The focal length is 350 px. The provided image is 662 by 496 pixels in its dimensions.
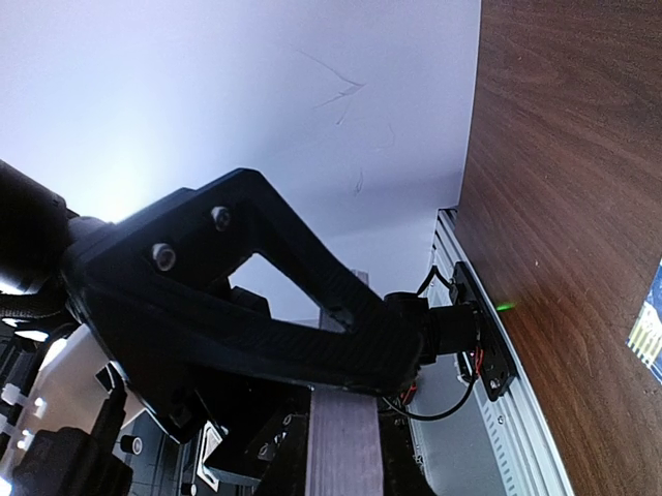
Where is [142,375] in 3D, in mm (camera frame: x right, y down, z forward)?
(-61, 41, 94)

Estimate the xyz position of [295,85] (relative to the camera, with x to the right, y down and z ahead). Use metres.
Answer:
(-0.056, -0.219, 0.443)

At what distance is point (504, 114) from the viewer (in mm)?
332

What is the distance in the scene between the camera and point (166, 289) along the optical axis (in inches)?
2.79

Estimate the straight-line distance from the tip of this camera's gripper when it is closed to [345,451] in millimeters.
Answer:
32

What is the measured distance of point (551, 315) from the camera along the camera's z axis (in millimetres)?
272

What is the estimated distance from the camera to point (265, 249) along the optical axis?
0.103m

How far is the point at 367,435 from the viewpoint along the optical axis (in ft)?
0.215

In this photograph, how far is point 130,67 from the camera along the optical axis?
0.399 m

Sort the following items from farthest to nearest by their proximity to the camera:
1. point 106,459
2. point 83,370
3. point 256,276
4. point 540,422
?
1. point 256,276
2. point 540,422
3. point 83,370
4. point 106,459

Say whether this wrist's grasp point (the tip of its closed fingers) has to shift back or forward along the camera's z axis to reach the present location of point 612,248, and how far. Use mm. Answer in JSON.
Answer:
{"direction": "forward", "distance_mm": 101}

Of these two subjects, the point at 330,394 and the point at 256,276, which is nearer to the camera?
the point at 330,394

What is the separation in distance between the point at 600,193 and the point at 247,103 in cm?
43.5

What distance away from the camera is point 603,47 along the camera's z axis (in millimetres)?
168

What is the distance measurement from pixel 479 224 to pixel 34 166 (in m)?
0.756

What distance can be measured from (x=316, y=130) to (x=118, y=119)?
31.0 centimetres

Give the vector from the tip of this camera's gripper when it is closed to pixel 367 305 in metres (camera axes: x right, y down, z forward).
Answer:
(0.006, -0.041, -0.011)

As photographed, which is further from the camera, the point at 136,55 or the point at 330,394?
the point at 136,55

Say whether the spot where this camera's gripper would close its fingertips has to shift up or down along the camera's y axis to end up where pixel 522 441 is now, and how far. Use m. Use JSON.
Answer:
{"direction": "down", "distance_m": 0.157}

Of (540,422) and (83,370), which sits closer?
(83,370)

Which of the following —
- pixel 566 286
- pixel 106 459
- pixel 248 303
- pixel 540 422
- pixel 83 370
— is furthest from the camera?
pixel 540 422

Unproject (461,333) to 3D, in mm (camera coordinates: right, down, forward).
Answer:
(154, 107, 403)

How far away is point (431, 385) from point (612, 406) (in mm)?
495

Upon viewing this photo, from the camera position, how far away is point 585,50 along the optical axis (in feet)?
0.613

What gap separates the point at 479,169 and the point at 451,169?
122 mm

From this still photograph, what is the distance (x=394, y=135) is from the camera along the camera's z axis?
0.493 m

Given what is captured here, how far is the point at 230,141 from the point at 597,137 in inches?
17.99
